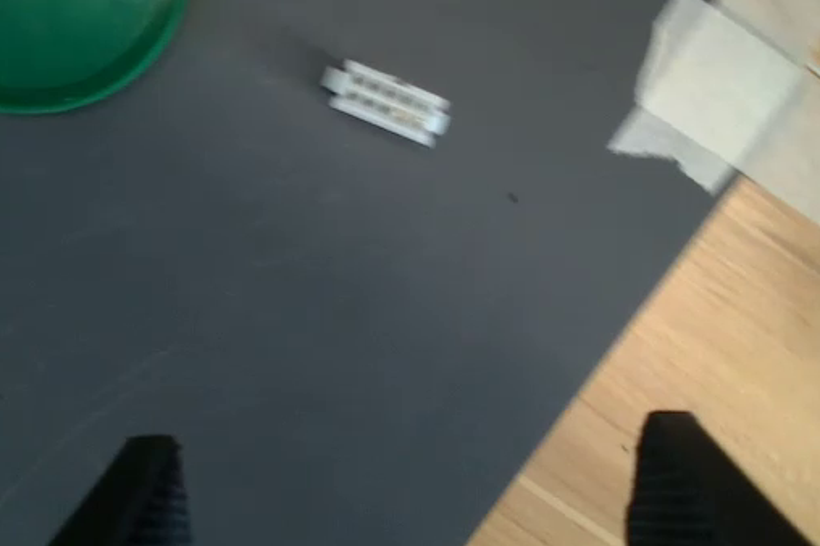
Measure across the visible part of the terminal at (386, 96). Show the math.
Real span ≈ 1.3 cm
Opposite edges: (374, 125), (394, 78)
Apparent span = sqrt((394 - 374)^2 + (125 - 78)^2) = 51 px
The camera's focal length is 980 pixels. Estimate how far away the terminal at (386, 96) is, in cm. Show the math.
Depth = focal length * real span / apparent span = 980 * 1.3 / 51 = 25.0 cm
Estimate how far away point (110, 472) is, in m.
0.104
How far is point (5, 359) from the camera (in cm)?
25.7
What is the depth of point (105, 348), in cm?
25.8
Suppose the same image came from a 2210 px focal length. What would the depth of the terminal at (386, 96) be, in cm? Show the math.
Depth = focal length * real span / apparent span = 2210 * 1.3 / 51 = 56.3 cm
